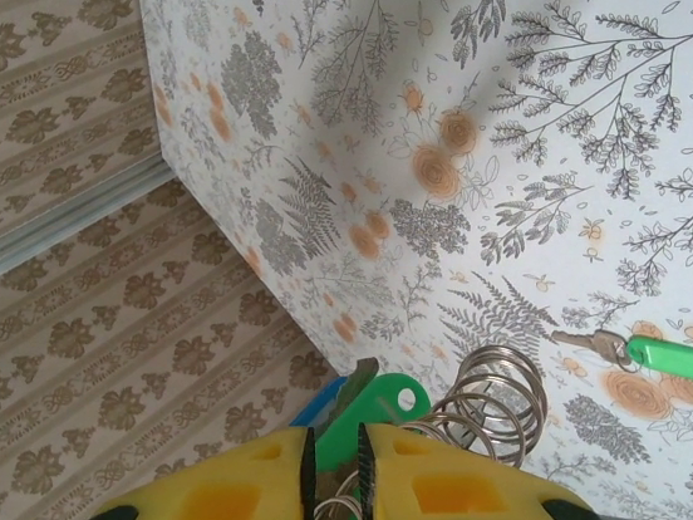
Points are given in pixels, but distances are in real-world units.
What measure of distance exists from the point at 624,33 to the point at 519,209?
0.388ft

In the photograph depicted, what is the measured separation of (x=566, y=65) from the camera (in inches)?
9.10

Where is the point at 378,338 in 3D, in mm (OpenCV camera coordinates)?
(37, 93, 582)

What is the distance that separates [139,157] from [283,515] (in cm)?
90.9

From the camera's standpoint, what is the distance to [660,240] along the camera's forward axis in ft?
0.809

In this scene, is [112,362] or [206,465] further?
[112,362]

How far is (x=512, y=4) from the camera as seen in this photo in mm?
233

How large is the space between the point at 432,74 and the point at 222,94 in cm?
30.1

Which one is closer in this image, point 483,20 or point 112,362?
point 483,20

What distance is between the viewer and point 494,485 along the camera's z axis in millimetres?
68

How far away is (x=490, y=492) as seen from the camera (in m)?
0.068

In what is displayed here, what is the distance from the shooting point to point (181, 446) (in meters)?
0.762

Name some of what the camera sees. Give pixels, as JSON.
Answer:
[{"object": "blue tag", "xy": [318, 405]}, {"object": "metal key blade", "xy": [359, 381]}, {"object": "green tag", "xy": [381, 411]}]

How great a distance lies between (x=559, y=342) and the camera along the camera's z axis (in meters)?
0.347

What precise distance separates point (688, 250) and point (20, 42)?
653 millimetres

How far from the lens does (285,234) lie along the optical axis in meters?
0.617

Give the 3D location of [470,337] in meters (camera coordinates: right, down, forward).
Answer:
(0.107, 0.067, 0.431)
